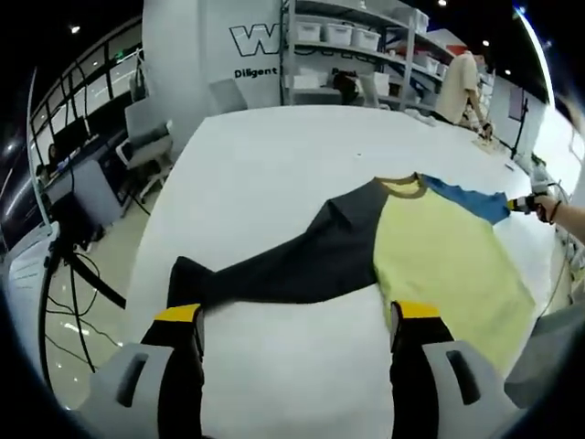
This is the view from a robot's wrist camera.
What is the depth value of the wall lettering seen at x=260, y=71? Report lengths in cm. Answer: approximately 187.9 cm
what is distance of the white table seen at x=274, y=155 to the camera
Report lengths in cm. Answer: approximately 44.0 cm
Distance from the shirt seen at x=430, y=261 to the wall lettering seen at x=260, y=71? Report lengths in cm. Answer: approximately 259.6 cm
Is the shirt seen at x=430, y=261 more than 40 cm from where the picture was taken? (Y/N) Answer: N
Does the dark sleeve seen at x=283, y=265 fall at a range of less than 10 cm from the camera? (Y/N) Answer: N
